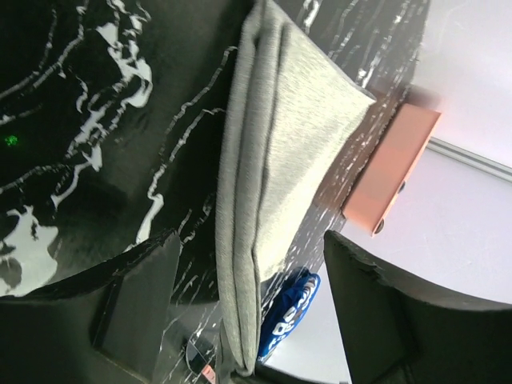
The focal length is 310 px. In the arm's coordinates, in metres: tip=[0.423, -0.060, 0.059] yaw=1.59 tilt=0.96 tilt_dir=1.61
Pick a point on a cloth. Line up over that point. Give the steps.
Cloth: at (294, 111)
Going straight down, the gripper lands at: (179, 190)
Error right in the image: about 0.091 m
Error up in the image: about 0.006 m
Image right, in the arm's axes = (cos(yaw), sin(yaw)) = (cos(1.59), sin(1.59)) = (-0.019, 1.000)
Image up, in the arm's axes = (-sin(yaw), cos(yaw)) = (-1.000, -0.019)
Move = error right * image right + error up * image up = 0.091 * (-0.019, 1.000) + 0.006 * (-1.000, -0.019) = (-0.008, 0.091) m
Target = tip + move = (0.423, -0.060) + (-0.008, 0.091) = (0.415, 0.031) m
Length of the move = sqrt((-0.008)^2 + 0.091^2) = 0.091 m
Already lined up (within 0.02 m)? 0.091 >= 0.02, so no
